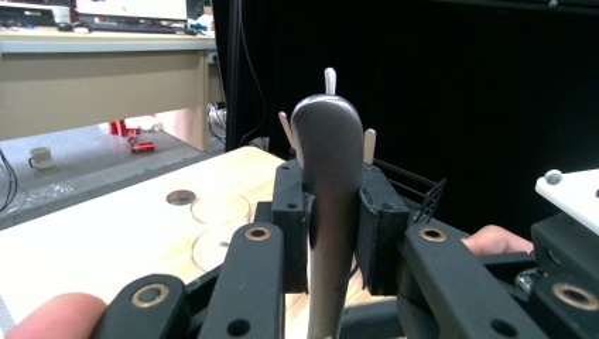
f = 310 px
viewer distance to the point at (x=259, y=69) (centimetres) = 156
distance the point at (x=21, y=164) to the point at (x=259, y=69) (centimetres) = 144
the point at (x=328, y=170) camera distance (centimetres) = 9
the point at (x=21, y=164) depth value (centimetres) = 171
